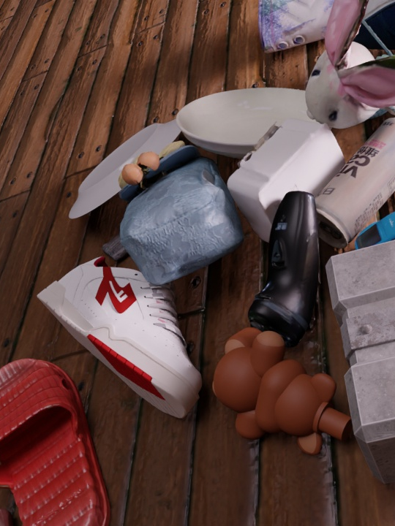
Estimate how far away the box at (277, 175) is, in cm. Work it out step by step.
Opposite edges: (240, 211), (329, 129)
Physical size across the view ≈ 12.1 cm
Size in the image = √((329 − 240)² + (211 − 129)²) = 121 px
Focal length ≈ 670 px
Distance from the camera = focal length × physical size ÷ size in the image = 670 × 12.1 ÷ 121 = 67.0 cm
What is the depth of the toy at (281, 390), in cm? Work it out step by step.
Opposite edges: (226, 341), (347, 439)
Physical size across the view ≈ 12.5 cm
Size in the image = √((347 − 226)² + (439 − 341)²) = 156 px
Distance from the camera = focal length × physical size ÷ size in the image = 670 × 12.5 ÷ 156 = 53.7 cm
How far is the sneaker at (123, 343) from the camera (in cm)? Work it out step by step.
Opposite edges: (53, 282), (194, 406)
Physical size across the view ≈ 18.3 cm
Size in the image = √((194 − 53)² + (406 − 282)²) = 188 px
Distance from the camera = focal length × physical size ÷ size in the image = 670 × 18.3 ÷ 188 = 65.2 cm
